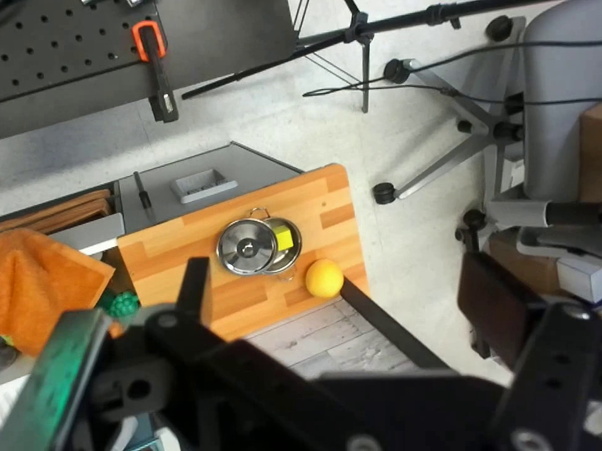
Tell me how far into the scene the yellow ball at [324, 279] sits, measured from the camera.
A) 1.313 m B) 3.799 m C) 0.772 m D) 2.234 m
C
Pixel [84, 129] is how far from the camera?
A) 1.959 m B) 0.609 m C) 1.092 m
C
What depth does the camera see pixel [142, 378] at?
A) 0.529 m B) 0.182 m C) 0.107 m D) 0.310 m
C
From the camera's point of view, is pixel [430, 341] more than 4 m away?
A) Yes B) No
B
What is the distance between the yellow ball at [324, 279] and pixel [430, 341], measured point to point?
A) 1.101 m B) 0.160 m C) 0.579 m D) 0.304 m
A
Need depth of pixel [331, 415] from the camera.
A) 0.122 m B) 0.202 m C) 0.074 m
C
Does the gap between the lens and pixel [194, 283] exceed 0.08 m?
A) Yes B) No
A
What is the depth value of pixel [546, 54]?
A) 0.342 m B) 0.566 m C) 0.937 m D) 0.206 m
C
